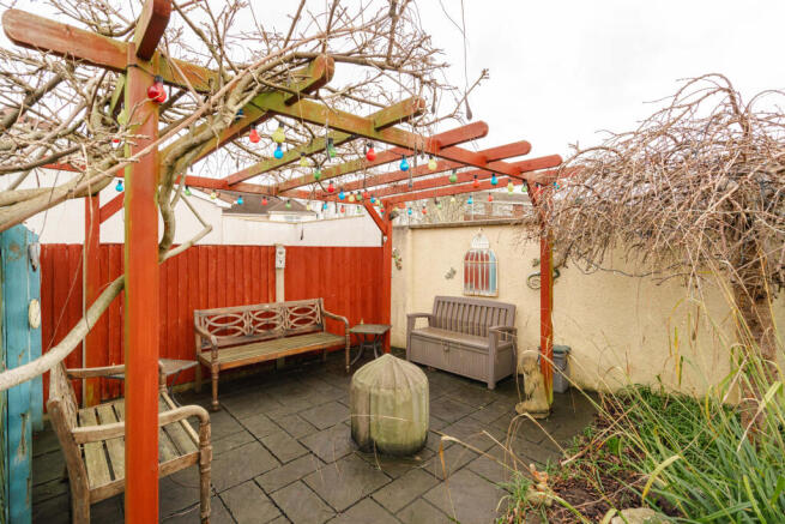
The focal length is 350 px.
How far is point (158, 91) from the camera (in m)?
1.191
